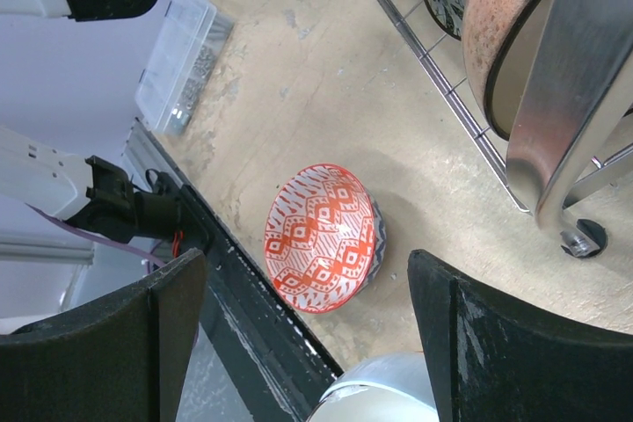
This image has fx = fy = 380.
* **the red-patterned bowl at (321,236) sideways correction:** right 0.011 metres
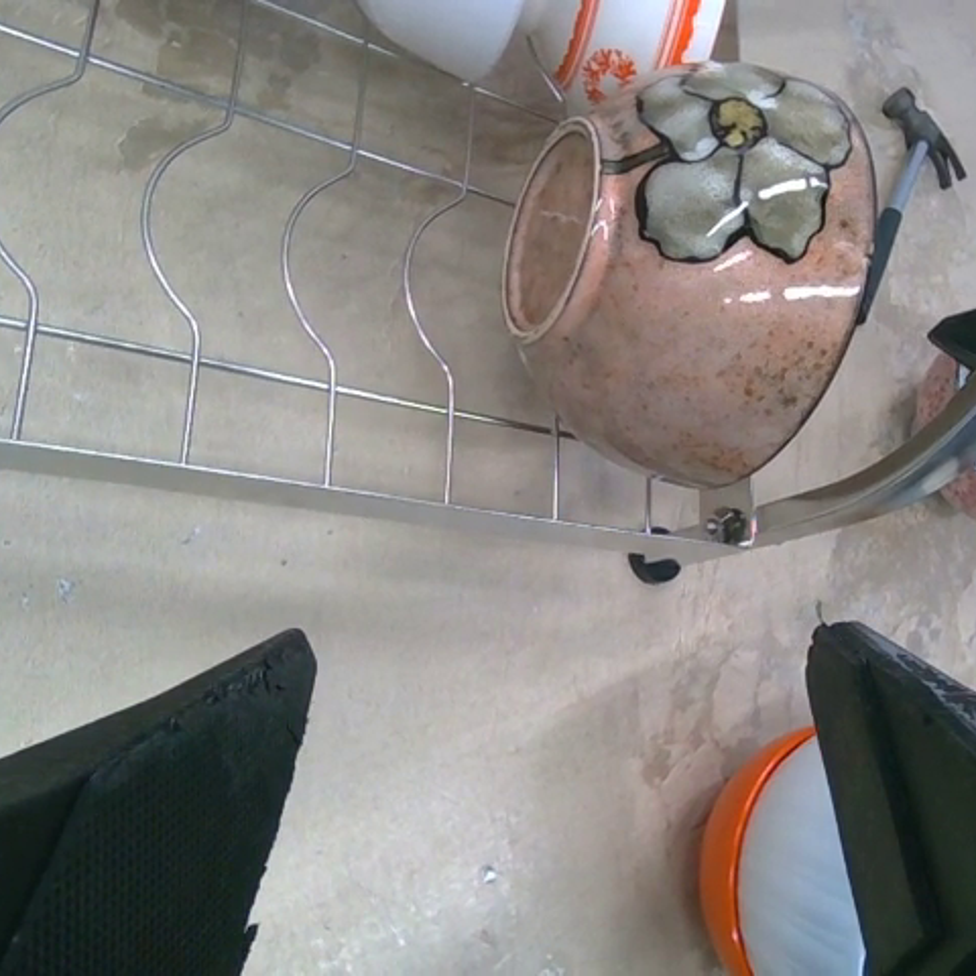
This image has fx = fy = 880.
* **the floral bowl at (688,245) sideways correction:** right 0.024 metres
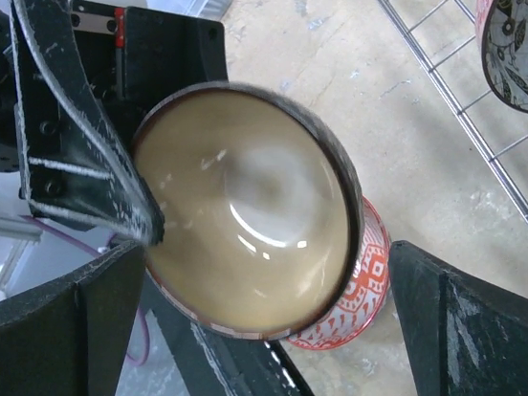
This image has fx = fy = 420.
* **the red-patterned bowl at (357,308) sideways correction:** right 0.057 metres
